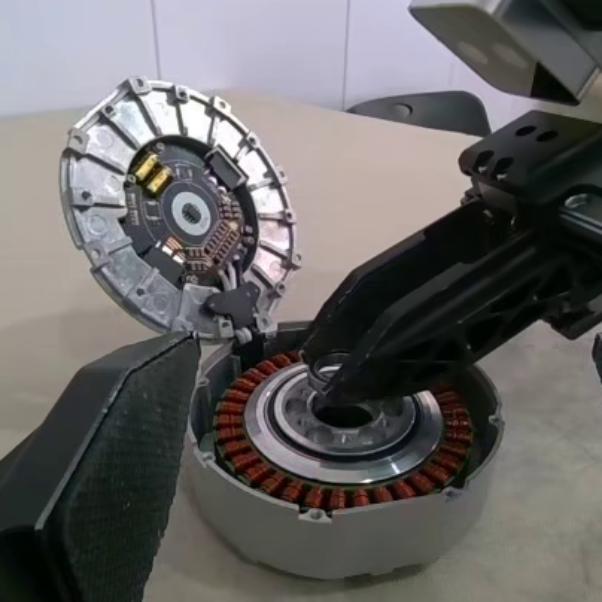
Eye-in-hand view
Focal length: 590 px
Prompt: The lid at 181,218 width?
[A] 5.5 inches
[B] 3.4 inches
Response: [B] 3.4 inches

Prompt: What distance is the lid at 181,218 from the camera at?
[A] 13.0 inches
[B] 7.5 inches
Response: [B] 7.5 inches

